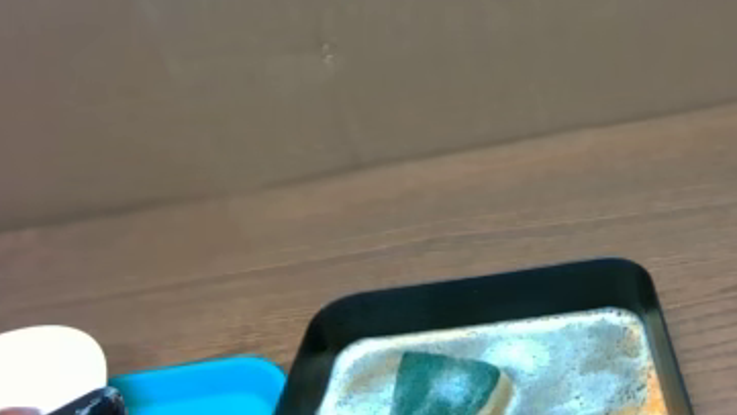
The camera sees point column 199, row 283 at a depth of 21.7 in.
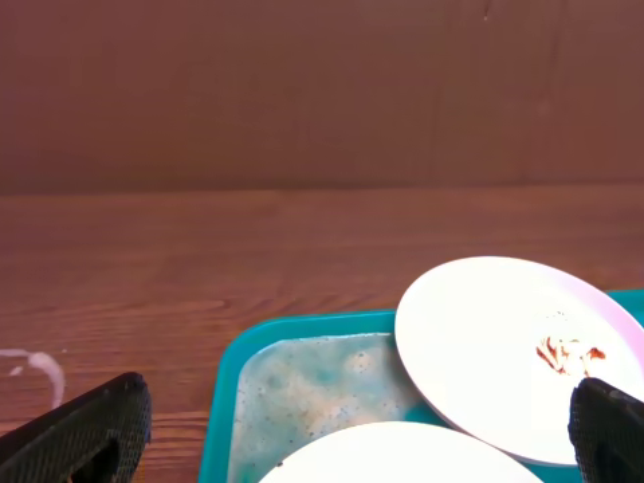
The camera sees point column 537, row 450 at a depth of 9.2 in.
